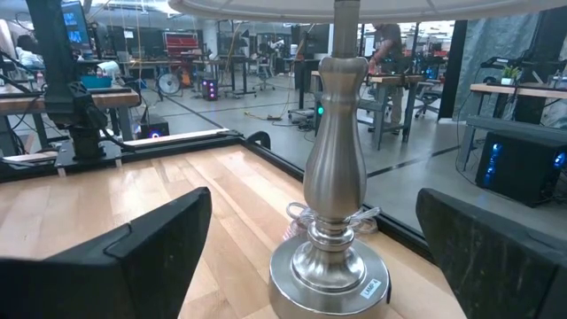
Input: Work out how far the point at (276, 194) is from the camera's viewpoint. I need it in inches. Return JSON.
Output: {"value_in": 21.4}
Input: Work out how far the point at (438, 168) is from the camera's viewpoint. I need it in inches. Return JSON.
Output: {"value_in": 112.0}
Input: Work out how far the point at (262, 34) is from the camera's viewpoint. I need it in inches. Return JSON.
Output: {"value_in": 194.9}
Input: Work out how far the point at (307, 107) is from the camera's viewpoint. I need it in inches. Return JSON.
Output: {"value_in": 181.5}
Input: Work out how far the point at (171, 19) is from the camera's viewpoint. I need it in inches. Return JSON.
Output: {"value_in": 187.1}
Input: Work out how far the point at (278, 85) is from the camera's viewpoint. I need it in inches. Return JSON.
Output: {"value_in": 207.0}
